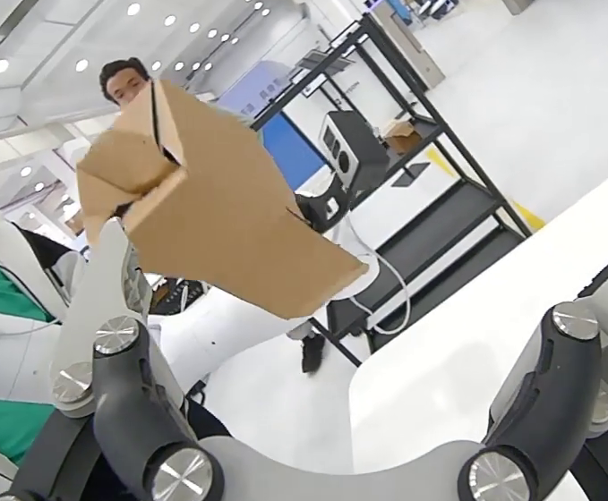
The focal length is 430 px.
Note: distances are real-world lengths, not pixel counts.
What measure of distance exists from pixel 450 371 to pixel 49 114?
6.109 m

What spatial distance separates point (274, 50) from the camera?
544.3 cm

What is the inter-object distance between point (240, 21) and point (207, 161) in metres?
6.733

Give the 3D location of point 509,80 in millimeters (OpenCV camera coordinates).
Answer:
(1561, -1310, 3140)

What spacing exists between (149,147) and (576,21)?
388.6 centimetres

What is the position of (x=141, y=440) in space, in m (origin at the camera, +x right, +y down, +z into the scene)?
(-0.026, 0.030, 0.074)

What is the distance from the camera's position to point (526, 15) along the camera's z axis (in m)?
4.006

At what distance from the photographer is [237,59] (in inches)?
217.55

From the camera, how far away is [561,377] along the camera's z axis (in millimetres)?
69

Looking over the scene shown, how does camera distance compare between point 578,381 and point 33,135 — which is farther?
point 33,135

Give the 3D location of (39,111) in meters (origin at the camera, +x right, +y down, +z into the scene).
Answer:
(-3.214, -1.633, 5.294)

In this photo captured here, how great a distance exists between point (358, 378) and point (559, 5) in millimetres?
4345

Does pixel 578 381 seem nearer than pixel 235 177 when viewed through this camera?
Yes

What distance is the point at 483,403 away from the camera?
501 millimetres

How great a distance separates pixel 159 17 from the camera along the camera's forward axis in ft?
18.293

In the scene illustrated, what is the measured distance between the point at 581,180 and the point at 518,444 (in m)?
2.019

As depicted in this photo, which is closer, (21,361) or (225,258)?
(225,258)

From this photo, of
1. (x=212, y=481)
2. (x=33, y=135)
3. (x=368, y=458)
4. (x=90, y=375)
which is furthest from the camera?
(x=33, y=135)

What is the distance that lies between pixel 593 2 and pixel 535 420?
4.181 m

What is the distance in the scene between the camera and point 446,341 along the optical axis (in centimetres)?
63.0

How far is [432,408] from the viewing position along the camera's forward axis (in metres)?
0.559

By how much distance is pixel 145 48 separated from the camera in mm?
5694

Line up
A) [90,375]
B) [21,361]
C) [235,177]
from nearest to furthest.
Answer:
[90,375] < [235,177] < [21,361]
